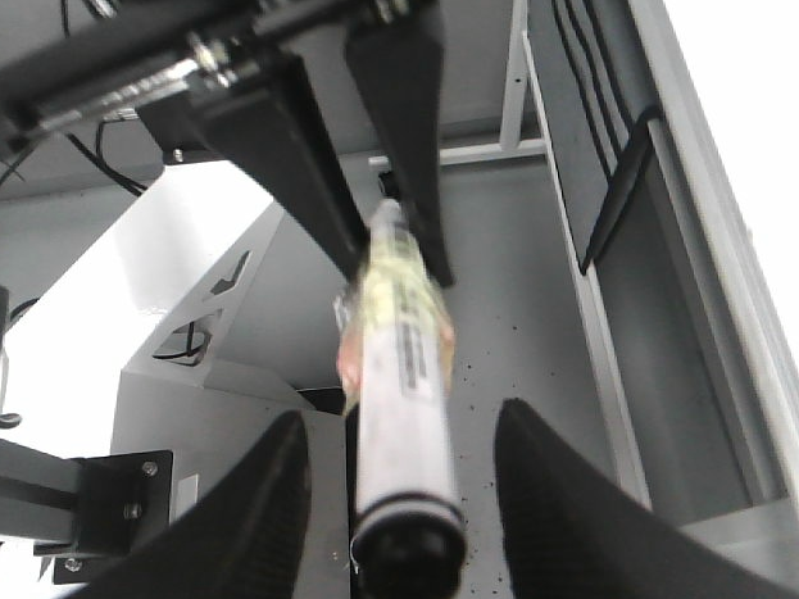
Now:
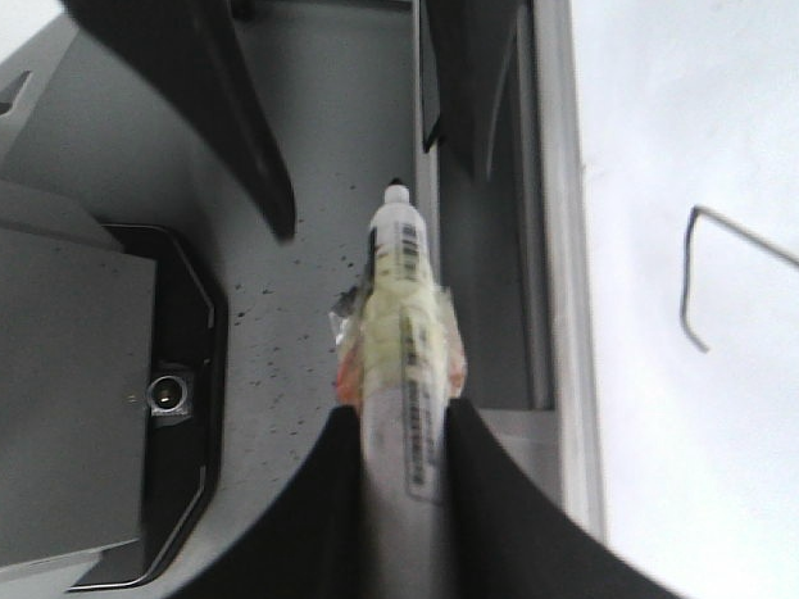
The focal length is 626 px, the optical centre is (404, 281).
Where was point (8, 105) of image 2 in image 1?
[233, 282]
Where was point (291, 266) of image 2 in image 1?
[467, 412]
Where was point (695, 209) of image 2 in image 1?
out of view
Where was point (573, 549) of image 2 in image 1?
on the gripper
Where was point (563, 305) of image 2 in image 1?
[763, 366]
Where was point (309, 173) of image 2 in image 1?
[472, 321]
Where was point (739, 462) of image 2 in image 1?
out of view
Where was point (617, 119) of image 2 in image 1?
[774, 180]
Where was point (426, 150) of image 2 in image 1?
[584, 273]
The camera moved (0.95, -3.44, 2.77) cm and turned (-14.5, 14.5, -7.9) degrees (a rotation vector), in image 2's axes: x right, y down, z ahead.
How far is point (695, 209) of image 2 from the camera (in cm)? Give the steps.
Same point in image 1: out of view, so can't triangulate
Estimated depth ≈ 26.8 cm
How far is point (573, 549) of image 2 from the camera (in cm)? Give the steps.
Same point in image 1: it moves with the camera, so can't triangulate
Estimated depth ≈ 7.0 cm
